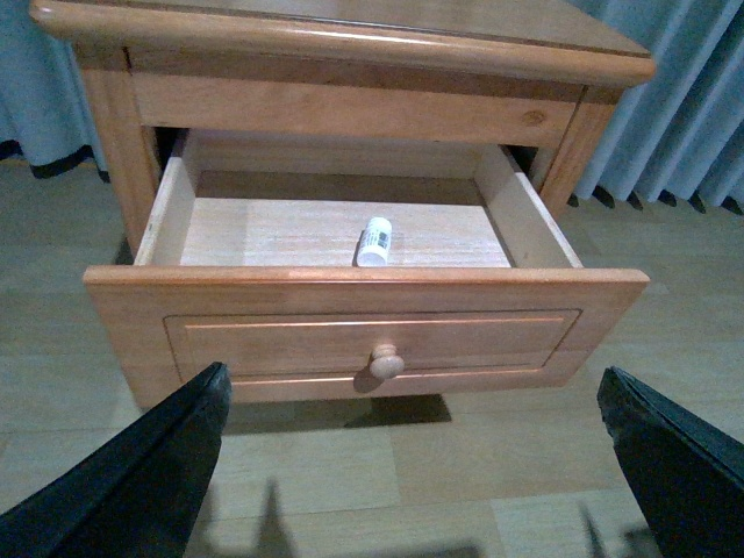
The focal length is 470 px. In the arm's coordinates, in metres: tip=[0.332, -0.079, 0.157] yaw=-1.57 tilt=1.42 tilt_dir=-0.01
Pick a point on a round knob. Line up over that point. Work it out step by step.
Round knob: pixel (388, 365)
Where the gripper would land: below the picture
Gap right in the picture ≈ 0.026 m
Gap up in the picture ≈ 0.155 m
Picture right, in the arm's axes = (cos(yaw), sin(yaw)) = (cos(-1.57), sin(-1.57)) = (0.001, -1.000)
Picture up, in the arm's axes = (-sin(yaw), cos(yaw)) = (1.000, 0.001)
Move = gap right × picture right + gap up × picture up = 0.026 × (0.001, -1.000) + 0.155 × (1.000, 0.001) = (0.155, -0.026) m
Goal = tip + move = (0.332, -0.079) + (0.155, -0.026) = (0.487, -0.105) m
Length of the move = √(0.155² + (-0.026)²) = 0.157 m
Lined up already (within 0.02 m)? 0.157 ≥ 0.02, so no
